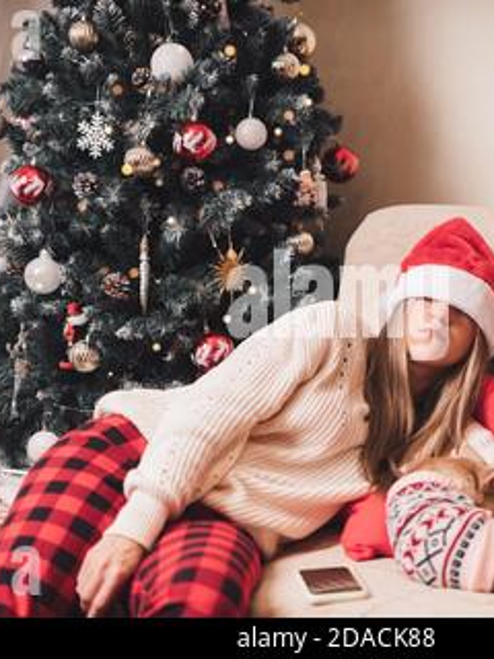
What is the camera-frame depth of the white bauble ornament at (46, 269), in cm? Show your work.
Edges: (57, 261), (29, 289)
True size parallel to the image plane ≈ 8.3 cm
Apparent size = √((57 - 29)² + (289 - 261)²) = 40 px
Focal length ≈ 930 px
Depth = focal length · true size / apparent size = 930 · 8.3 / 40 = 193.0 cm
